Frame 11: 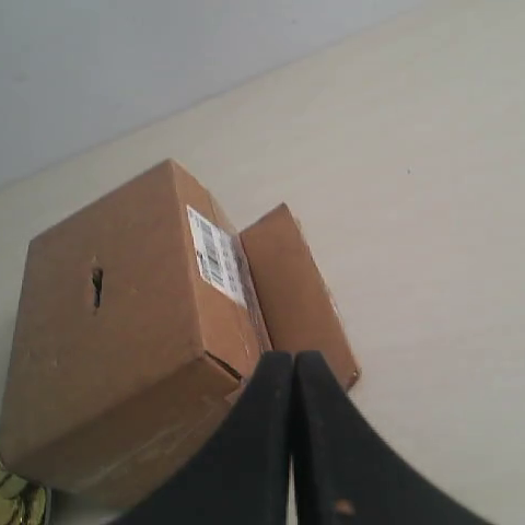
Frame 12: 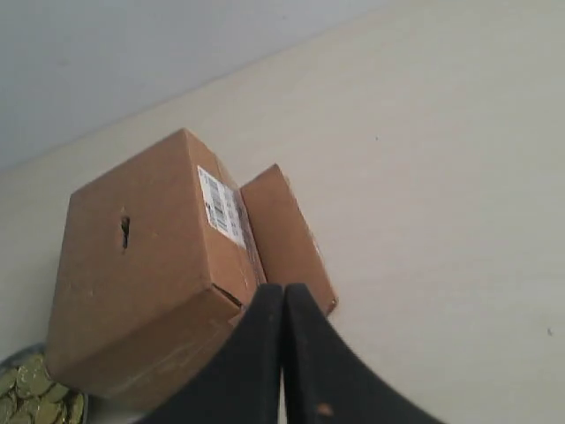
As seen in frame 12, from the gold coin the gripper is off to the right.
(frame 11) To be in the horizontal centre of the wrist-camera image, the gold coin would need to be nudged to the right.
